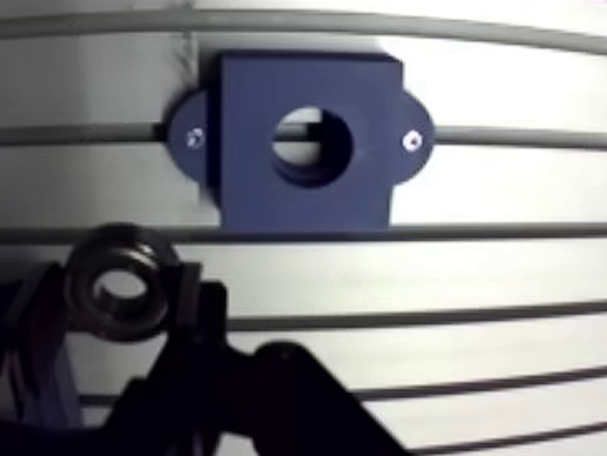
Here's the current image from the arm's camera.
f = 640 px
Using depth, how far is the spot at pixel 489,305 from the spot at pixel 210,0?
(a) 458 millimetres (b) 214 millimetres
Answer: b
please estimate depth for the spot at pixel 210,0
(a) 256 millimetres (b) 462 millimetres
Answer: a
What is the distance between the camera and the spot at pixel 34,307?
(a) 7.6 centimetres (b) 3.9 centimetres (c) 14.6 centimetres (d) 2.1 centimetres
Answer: c
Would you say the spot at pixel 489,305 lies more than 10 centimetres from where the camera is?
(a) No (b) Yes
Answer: b
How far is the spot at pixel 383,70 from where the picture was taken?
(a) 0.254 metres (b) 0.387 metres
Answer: a
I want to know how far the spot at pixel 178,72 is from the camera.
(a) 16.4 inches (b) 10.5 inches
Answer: b
